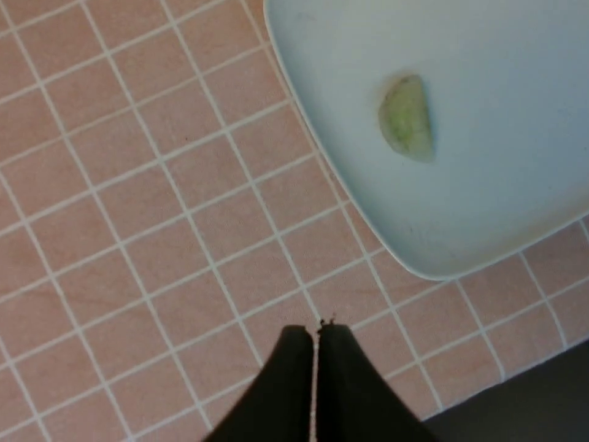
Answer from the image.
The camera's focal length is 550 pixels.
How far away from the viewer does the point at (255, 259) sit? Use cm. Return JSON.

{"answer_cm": 36.6}

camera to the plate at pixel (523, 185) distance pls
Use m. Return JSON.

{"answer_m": 0.371}

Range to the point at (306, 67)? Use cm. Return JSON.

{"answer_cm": 36.3}

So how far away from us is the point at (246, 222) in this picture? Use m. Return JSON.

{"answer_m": 0.367}

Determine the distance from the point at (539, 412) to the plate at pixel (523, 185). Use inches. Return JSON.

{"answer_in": 15.0}

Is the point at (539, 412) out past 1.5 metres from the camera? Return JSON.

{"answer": false}

